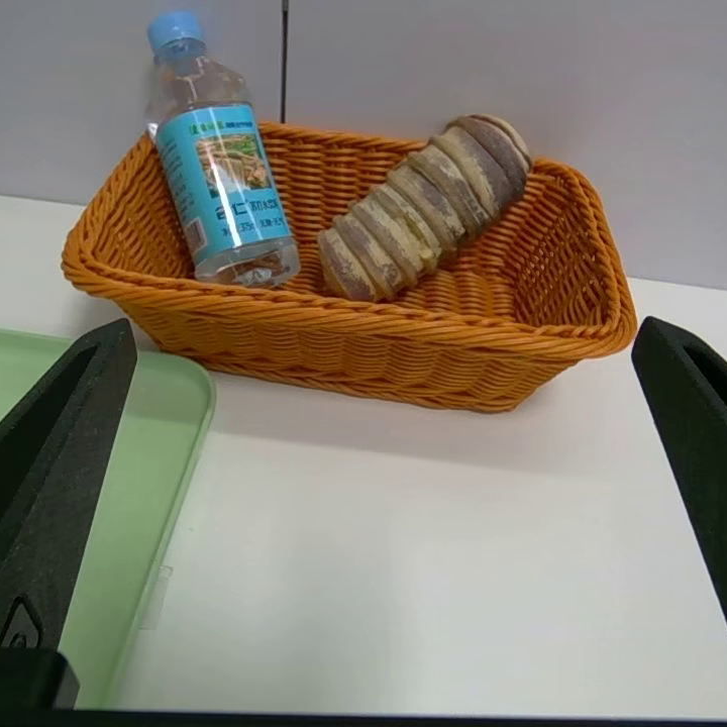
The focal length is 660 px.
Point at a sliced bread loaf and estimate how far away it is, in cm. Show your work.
Position in the image: (426, 203)
Endpoints: (329, 286), (518, 133)
Span in pixels = √((518 - 329)² + (286 - 133)²) = 243 px
Physical span ≈ 14.9 cm
Distance from the camera = focal length · physical span / span in pixels = 660 · 14.9 / 243 = 40.5 cm
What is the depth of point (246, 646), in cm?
28.4
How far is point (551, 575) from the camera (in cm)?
32.1
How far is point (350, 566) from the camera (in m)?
0.32
